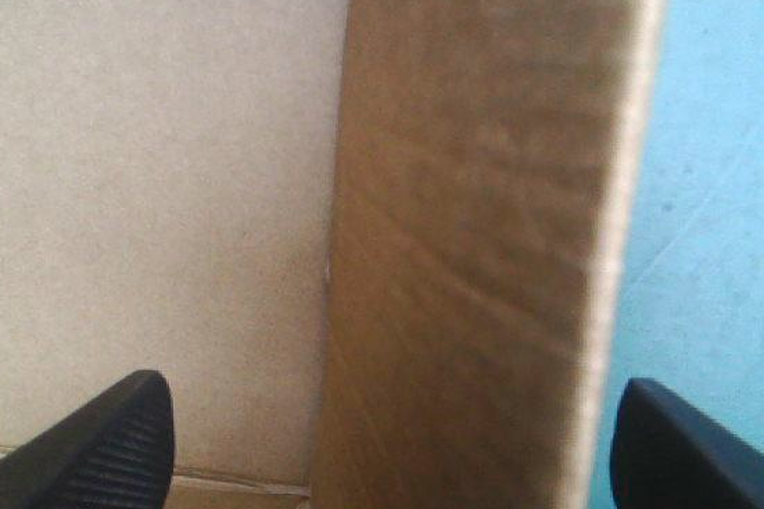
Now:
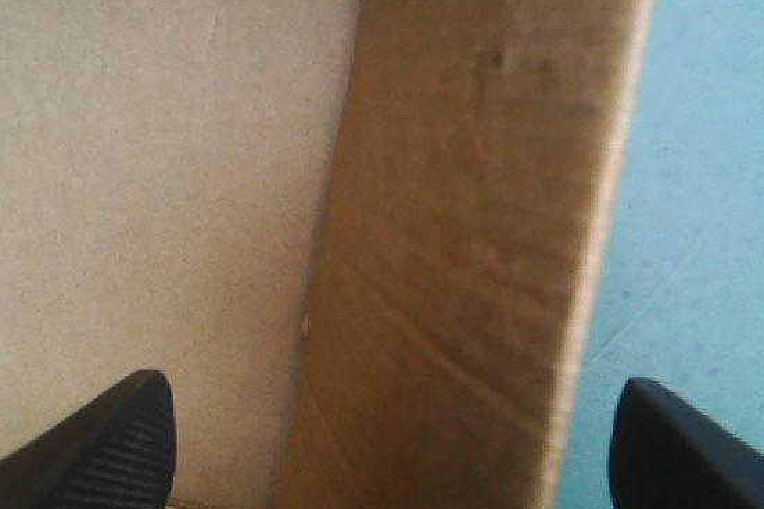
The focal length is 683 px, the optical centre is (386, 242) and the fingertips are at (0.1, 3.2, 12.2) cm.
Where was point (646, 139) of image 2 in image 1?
[682, 18]
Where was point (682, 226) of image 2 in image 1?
[730, 121]
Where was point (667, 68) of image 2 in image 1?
out of view
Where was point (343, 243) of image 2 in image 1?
[352, 170]
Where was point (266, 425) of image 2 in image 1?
[288, 382]
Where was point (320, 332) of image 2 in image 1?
[340, 274]
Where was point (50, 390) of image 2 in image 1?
[46, 363]
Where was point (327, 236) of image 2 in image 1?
[338, 168]
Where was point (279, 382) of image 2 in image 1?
[299, 335]
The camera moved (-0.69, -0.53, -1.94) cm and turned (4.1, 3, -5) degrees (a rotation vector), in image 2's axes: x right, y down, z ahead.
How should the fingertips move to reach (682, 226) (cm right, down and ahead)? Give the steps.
Same point in image 1: (730, 121)
Lens distortion: small
With the camera's turn undone = (730, 121) rotated by (-4.1, -3, 5) degrees = (690, 201)
Disparity in y = 201 - 226 = -25 px
Pixels from centre = 201 - 242 = -41 px
Depth = (focal length × move down - pixels from centre × move ahead) / disparity = (683 × (-0.53) - (-41) × (-1.94)) / (-25) = (-361.99 - 79.54) / (-25) = -441.53 / (-25) = 17.7 cm
Right of the camera = (x - centre x) × depth / focal length = (682 - 386) × 17.7 / 683 = 7.7 cm
Down from the camera = (y - centre y) × depth / focal length = (226 - 242) × 17.7 / 683 = -0.4 cm
Offset = (right, down, depth) - fingertips = (7.7, -0.4, 17.7) - (0.1, 3.2, 12.2) = (7.6, -3.6, 5.5) cm
Is that point where the fingertips would close? no
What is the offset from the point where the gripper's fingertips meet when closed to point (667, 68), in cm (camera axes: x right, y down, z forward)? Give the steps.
Same point in image 1: out of view, so can't triangulate
Depth by eye ≈ 17.5 cm
Right of the camera = (x - centre x) × depth / focal length = (667 - 386) × 17.5 / 683 = 7.2 cm
Down from the camera = (y - centre y) × depth / focal length = (68 - 242) × 17.5 / 683 = -4.5 cm
Offset = (right, down, depth) - fingertips = (7.2, -4.5, 17.5) - (0.1, 3.2, 12.2) = (7.1, -7.7, 5.3) cm
Is that point where the fingertips would close? no
